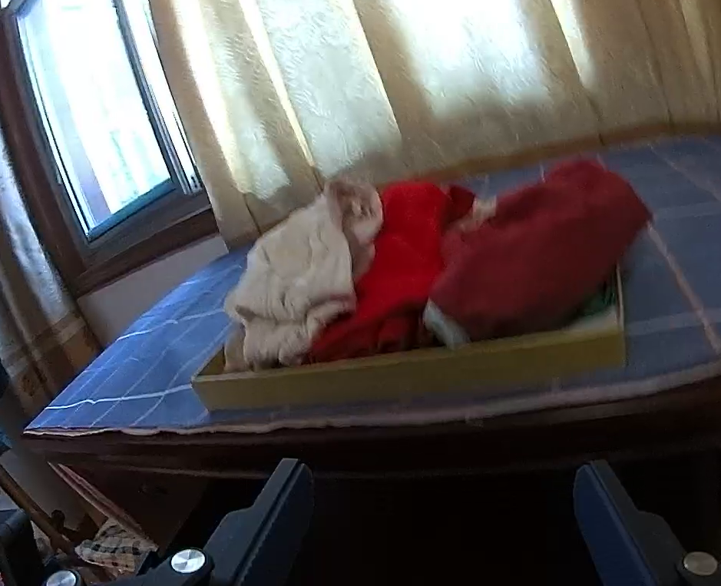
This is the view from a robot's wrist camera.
At what distance from the camera does the white garment @ (298, 283) appear? Tell me briefly.
=> The camera depth at the white garment @ (298, 283) is 30.6 centimeters.
Which is closer to where the photo was taken from, the spot at pixel (219, 414) or the yellow tray @ (436, 367)? Use a full sentence.
=> Depth-wise, of the spot at pixel (219, 414) and the yellow tray @ (436, 367), the nearer is the yellow tray @ (436, 367).
what depth is the spot at pixel (648, 239) at
Use a full sentence.
=> The estimated depth of the spot at pixel (648, 239) from the camera is 34.0 centimeters.
which of the spot at pixel (492, 39) and the spot at pixel (252, 473) does the camera see from farther away
Use a full sentence.
=> Comparing how far the spot at pixel (492, 39) and the spot at pixel (252, 473) are from the camera, the farther is the spot at pixel (492, 39).
